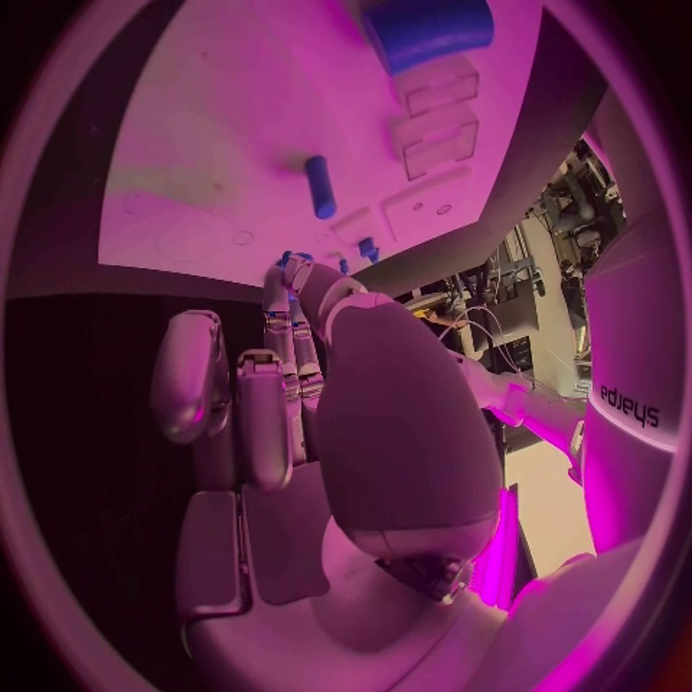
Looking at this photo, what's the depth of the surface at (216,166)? 4.0in
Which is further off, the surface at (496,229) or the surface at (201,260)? The surface at (496,229)
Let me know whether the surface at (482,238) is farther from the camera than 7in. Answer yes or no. Yes
